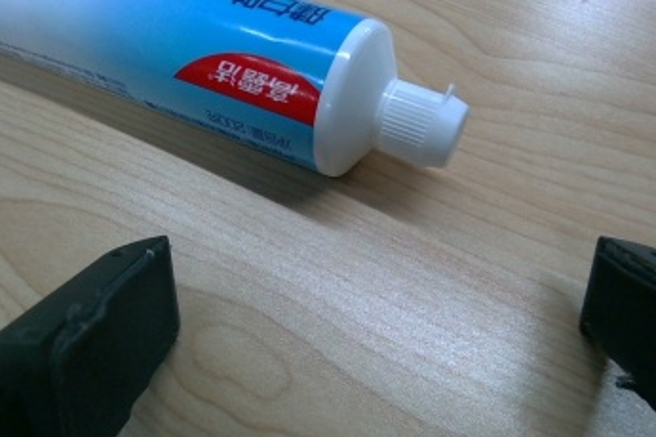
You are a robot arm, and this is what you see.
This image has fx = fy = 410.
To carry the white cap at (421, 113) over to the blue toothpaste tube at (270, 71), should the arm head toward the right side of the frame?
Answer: no
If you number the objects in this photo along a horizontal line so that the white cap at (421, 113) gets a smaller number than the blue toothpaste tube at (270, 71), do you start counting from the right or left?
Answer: right
